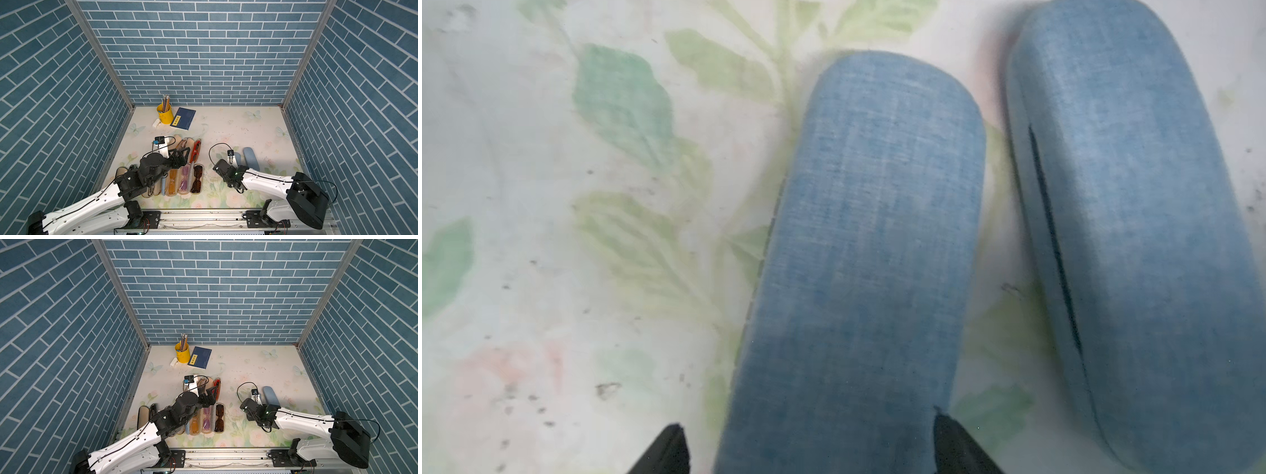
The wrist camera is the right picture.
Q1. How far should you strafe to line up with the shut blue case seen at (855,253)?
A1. 0.014 m right.

